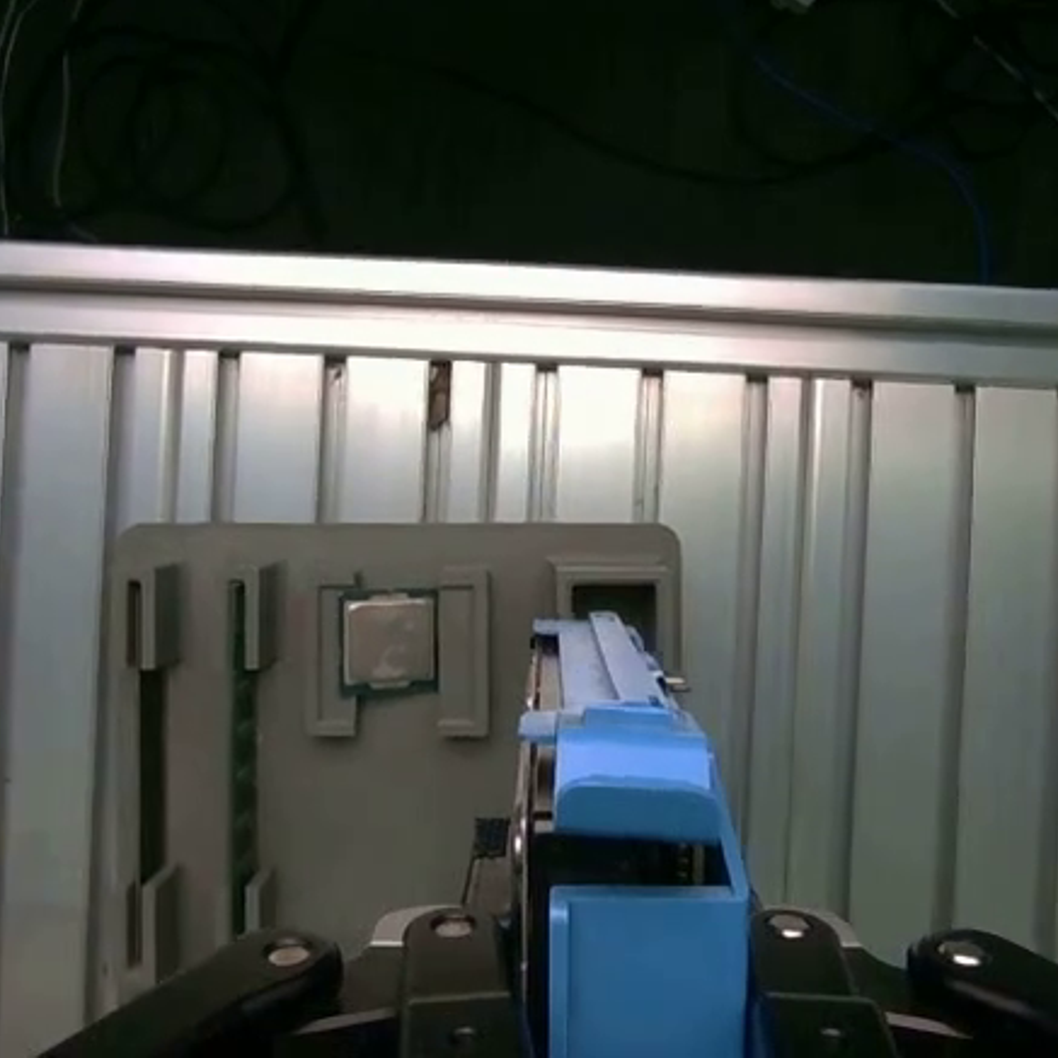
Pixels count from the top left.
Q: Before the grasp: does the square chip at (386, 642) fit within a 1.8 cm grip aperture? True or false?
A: false
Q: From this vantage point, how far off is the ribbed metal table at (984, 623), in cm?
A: Looks like 36.5 cm.
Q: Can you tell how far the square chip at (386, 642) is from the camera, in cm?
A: Estimated at 34.4 cm.
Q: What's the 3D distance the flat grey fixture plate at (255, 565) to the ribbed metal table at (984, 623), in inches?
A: approx 10.7 in
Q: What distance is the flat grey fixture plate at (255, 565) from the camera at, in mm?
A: Its depth is about 334 mm.
